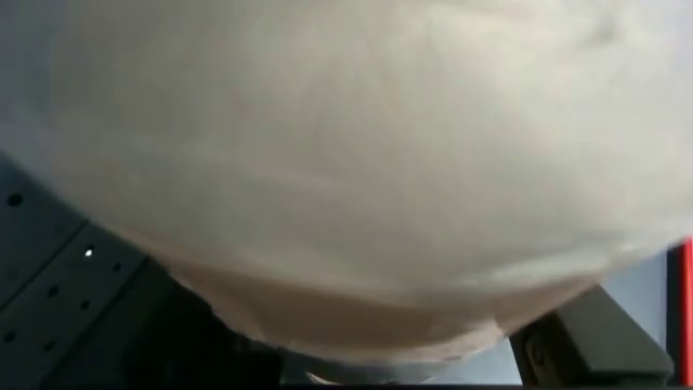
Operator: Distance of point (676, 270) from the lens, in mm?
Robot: That's 183 mm.
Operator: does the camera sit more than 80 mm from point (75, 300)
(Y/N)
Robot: Y
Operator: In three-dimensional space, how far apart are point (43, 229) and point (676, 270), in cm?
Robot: That's roughly 32.3 cm.
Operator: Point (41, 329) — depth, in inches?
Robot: I'd say 7.4 in.
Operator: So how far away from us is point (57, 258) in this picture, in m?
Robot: Estimated at 0.188 m.
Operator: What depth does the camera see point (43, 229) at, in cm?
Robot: It's about 17.9 cm away.
